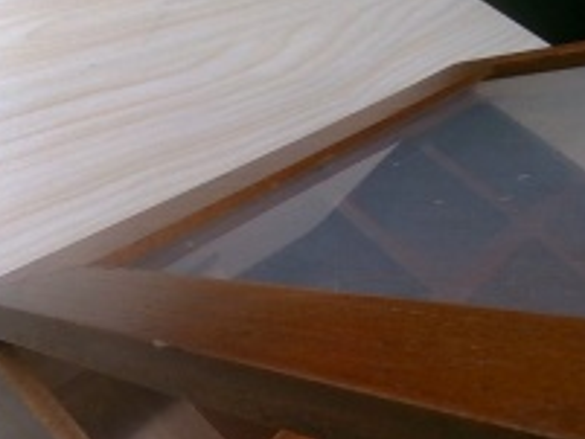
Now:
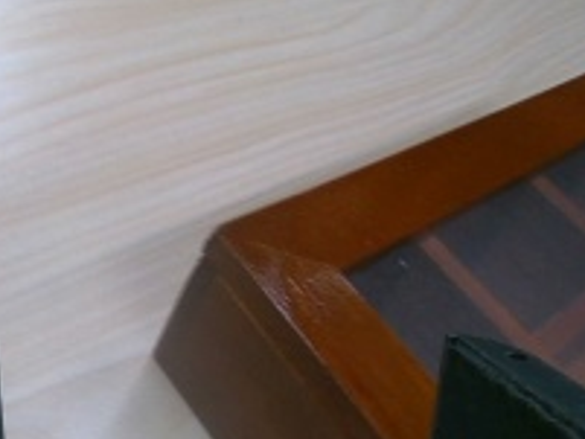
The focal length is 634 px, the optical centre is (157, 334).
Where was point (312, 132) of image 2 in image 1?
[163, 171]
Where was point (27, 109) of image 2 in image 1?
out of view
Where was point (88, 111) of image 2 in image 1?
out of view
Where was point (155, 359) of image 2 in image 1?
out of view
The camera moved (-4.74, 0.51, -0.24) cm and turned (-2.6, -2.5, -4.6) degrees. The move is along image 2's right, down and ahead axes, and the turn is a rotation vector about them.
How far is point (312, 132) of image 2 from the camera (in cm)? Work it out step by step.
In image 1: (163, 171)
Lens distortion: small
Without the rotation = (163, 171) rotated by (2.6, 2.5, 4.6) degrees = (205, 142)
Shift in x = 205 − 312 = -107 px
Pixels from centre = 205 − 157 = 48 px
Depth = (focal length × move right − pixels from centre × move ahead) / shift = (634 × (-4.74) − 48 × (-0.24)) / (-107) = (-3005.16 − (-11.52)) / (-107) = -2993.64 / (-107) = 28.0 cm
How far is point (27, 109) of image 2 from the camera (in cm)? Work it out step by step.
In image 1: out of view, so can't triangulate
Estimated depth ≈ 24.1 cm
